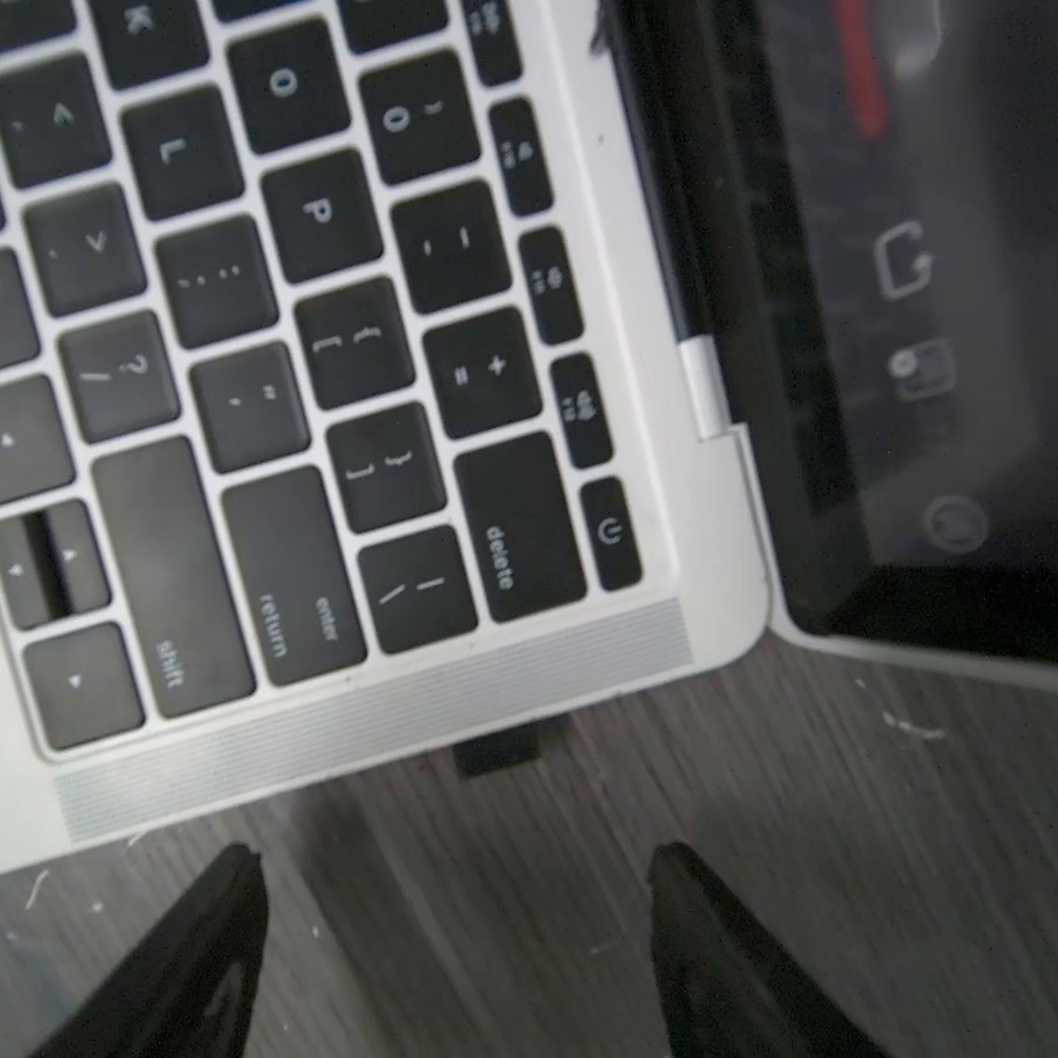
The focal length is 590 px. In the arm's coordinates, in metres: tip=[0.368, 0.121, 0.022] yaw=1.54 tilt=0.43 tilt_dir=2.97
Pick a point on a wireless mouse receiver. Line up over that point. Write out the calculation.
Wireless mouse receiver: pixel (501, 747)
Spot straight below the gripper: (467, 833)
Error right in the picture: about 0.006 m
Error up in the picture: about 0.016 m
Picture right, in the arm's axes = (cos(yaw), sin(yaw)) = (cos(1.54), sin(1.54)) = (0.031, 1.000)
Picture up, in the arm's axes = (-sin(yaw), cos(yaw)) = (-1.000, 0.031)
Move = error right * picture right + error up * picture up = 0.006 * (0.031, 1.000) + 0.016 * (-1.000, 0.031) = (-0.016, 0.006) m
Goal = tip + move = (0.368, 0.121) + (-0.016, 0.006) = (0.352, 0.127) m
Distance to move = sqrt((-0.016)^2 + 0.006^2) = 0.017 m
Lined up before moving (within 0.02 m)? 0.017 < 0.02, so yes
